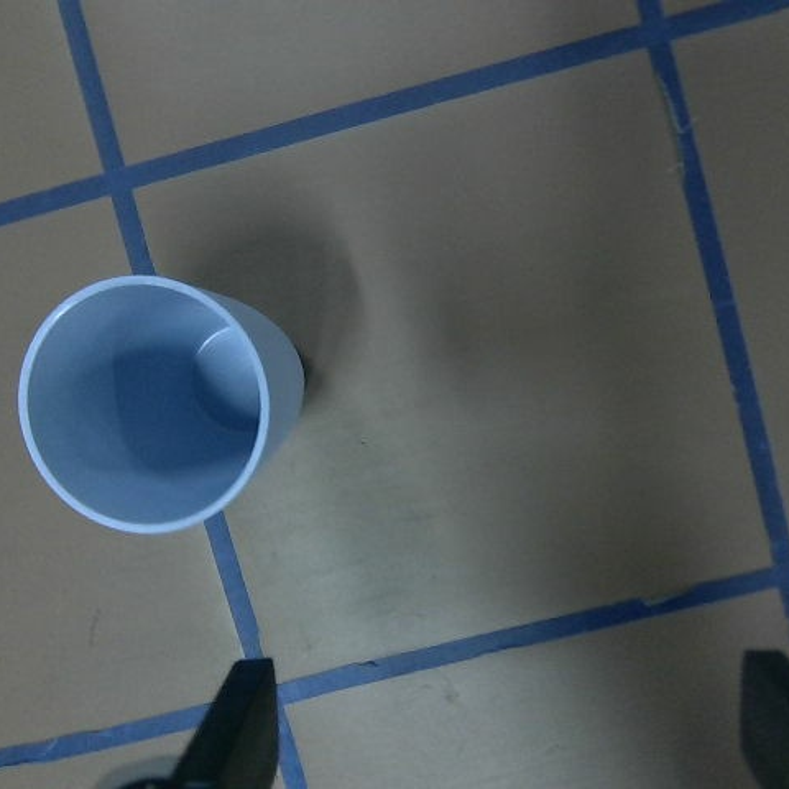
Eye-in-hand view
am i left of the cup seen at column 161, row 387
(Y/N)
N.
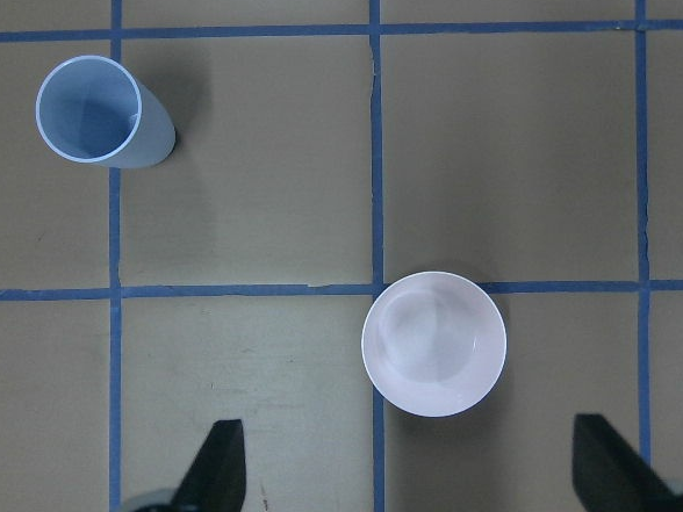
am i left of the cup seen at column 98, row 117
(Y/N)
N.
